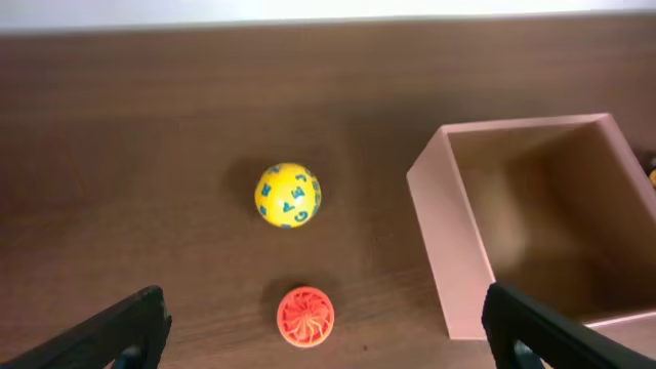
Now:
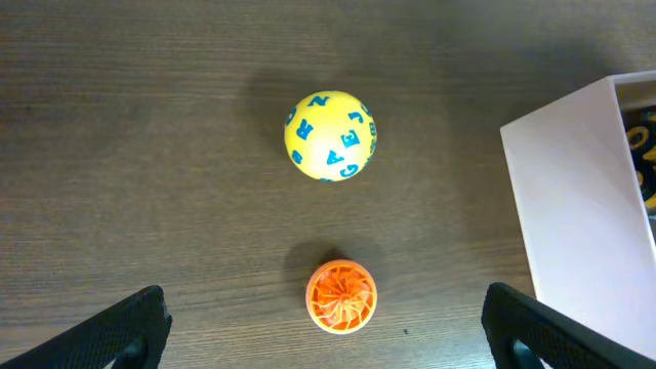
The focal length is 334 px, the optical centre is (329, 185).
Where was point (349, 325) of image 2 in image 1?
[312, 338]
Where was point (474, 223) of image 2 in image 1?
[411, 254]
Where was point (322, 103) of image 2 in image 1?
[277, 170]
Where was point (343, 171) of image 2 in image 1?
[297, 217]
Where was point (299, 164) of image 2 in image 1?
[265, 215]
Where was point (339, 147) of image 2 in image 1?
[290, 199]
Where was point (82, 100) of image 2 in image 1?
[111, 190]
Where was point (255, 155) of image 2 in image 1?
[236, 217]
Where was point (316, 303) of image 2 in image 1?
[285, 322]
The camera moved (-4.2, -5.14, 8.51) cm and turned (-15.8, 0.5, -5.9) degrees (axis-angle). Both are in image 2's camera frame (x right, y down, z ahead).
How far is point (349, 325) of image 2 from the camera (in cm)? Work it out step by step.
In image 1: (312, 338)
Lens distortion: small
With the camera's turn undone = (312, 338) rotated by (15.8, -0.5, 5.9) degrees = (301, 235)
Shift in y = 235 - 325 = -90 px
Pixels from centre = 235 - 185 = 50 px
Depth = (focal length * move down - pixels from centre * move ahead) / shift = (334 * (-5.14) - 50 * 8.51) / (-90) = (-1716.76 - 425.5) / (-90) = -2142.26 / (-90) = 23.8 cm
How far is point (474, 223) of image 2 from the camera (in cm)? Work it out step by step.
In image 1: (411, 254)
Lens distortion: small
With the camera's turn undone = (411, 254) rotated by (15.8, -0.5, 5.9) degrees = (404, 169)
Shift in x = 404 - 474 = -70 px
Pixels from centre = 404 - 329 = 75 px
Depth = (focal length * move right - pixels from centre * move ahead) / shift = (334 * (-4.2) - 75 * 8.51) / (-70) = (-1402.8 - 638.25) / (-70) = -2041.05 / (-70) = 29.2 cm
